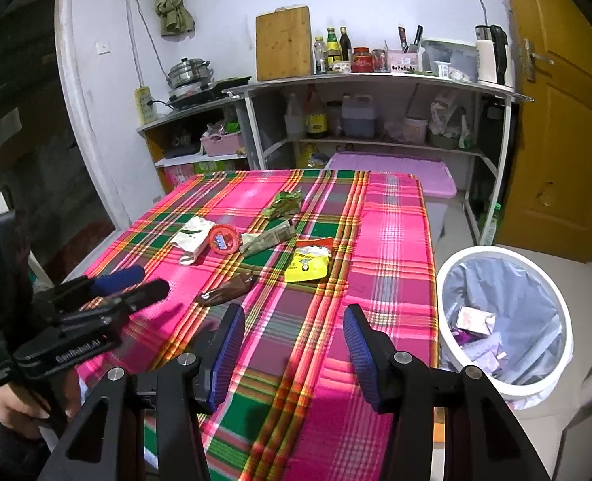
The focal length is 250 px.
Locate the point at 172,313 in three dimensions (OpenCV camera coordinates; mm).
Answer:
(-153, 89, 272)

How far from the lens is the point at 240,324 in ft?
0.36

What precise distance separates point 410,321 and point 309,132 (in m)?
1.15

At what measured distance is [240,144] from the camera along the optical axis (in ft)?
3.34

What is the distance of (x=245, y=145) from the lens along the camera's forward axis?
1.01m

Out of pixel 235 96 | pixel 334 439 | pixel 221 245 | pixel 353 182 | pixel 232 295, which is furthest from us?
pixel 235 96

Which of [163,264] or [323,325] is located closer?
[323,325]

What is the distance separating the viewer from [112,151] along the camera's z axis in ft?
3.32

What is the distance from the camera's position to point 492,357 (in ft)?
0.85

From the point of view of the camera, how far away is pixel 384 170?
37.38 inches

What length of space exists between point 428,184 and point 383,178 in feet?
1.57

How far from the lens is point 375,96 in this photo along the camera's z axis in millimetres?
1066

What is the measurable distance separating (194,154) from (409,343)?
1.34 m

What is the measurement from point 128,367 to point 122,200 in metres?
1.29

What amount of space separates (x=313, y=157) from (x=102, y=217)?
54.23 inches

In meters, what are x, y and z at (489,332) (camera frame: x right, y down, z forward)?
(0.312, 0.145, 0.290)

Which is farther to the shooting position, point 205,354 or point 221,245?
point 221,245

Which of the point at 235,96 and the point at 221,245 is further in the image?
the point at 235,96

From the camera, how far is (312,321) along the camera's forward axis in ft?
0.79

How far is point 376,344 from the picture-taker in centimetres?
8.6

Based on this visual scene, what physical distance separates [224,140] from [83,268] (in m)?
1.11

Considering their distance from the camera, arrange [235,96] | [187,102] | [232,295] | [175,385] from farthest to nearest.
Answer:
[187,102], [235,96], [232,295], [175,385]

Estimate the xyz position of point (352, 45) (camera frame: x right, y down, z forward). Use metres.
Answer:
(0.282, -0.967, 0.924)
